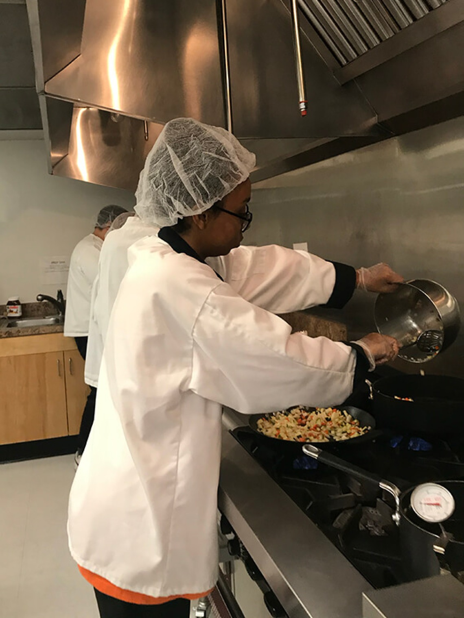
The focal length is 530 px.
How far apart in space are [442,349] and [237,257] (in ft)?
1.71

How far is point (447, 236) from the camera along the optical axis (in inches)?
49.0

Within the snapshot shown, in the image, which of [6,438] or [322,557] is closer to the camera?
[322,557]

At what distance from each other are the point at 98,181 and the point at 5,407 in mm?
1403

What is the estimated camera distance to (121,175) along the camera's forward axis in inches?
110

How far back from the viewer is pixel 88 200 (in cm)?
376

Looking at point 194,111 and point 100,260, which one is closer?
point 194,111

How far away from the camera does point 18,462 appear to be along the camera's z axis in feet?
10.2

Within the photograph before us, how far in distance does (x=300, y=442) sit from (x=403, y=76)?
0.84 metres

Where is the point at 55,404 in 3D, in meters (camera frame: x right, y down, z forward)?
(-1.05, 0.57, 3.12)

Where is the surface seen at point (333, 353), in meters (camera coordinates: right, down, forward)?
(0.18, 0.08, 0.93)

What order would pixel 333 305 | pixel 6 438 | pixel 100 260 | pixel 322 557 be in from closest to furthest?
1. pixel 322 557
2. pixel 333 305
3. pixel 100 260
4. pixel 6 438

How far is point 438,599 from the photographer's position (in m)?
0.52

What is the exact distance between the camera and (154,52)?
1361 mm

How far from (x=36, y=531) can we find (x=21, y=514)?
0.63 ft

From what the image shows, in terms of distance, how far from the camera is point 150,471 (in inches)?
36.2

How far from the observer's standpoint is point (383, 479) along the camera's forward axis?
0.83 metres

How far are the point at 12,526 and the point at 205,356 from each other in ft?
6.48

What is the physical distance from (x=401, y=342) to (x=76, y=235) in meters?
2.98

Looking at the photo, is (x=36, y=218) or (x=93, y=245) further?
(x=36, y=218)

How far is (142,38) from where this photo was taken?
1.35m

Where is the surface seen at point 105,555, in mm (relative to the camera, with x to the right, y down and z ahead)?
(-233, 456, 972)

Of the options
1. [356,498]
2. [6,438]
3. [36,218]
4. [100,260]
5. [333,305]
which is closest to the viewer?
[356,498]
